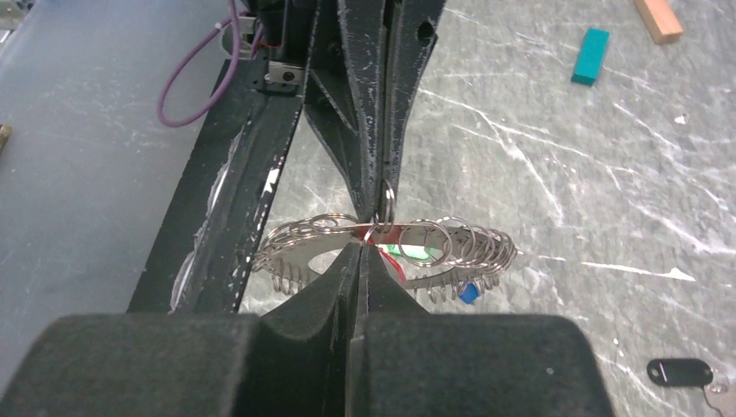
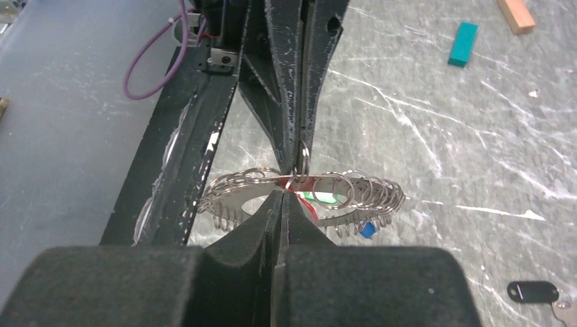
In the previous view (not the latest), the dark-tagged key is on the right.
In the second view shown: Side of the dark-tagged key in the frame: right.
